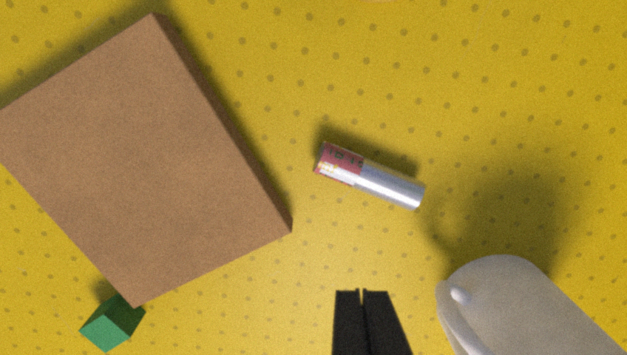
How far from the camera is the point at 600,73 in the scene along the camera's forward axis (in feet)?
0.68

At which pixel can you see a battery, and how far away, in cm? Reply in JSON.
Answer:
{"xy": [368, 176], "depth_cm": 20.6}

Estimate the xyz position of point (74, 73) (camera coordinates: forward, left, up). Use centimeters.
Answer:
(18.3, 13.0, 5.6)

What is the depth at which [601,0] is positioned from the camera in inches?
7.55

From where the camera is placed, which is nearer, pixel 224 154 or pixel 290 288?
pixel 224 154

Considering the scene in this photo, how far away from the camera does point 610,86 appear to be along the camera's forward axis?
0.684 ft

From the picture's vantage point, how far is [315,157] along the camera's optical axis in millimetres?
223

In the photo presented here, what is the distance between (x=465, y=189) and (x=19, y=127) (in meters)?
0.28

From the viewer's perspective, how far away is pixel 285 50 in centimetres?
19.9

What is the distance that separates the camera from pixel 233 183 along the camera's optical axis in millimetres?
206

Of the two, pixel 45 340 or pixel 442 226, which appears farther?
pixel 45 340

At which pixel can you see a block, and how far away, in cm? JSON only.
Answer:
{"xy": [112, 323], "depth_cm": 23.7}

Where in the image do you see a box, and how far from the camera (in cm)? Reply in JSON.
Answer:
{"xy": [141, 163], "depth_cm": 20.1}

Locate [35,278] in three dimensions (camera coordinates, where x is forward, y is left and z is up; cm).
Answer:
(25.3, 20.9, -7.6)

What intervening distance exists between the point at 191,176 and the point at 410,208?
0.14 meters

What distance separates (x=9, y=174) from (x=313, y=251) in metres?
0.21

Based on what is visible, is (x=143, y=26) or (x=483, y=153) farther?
(x=483, y=153)

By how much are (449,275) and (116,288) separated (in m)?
0.24

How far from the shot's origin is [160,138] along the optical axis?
0.20 m

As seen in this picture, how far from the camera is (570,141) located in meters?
0.22

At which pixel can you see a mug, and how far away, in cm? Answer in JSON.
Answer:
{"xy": [514, 313], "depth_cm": 20.2}
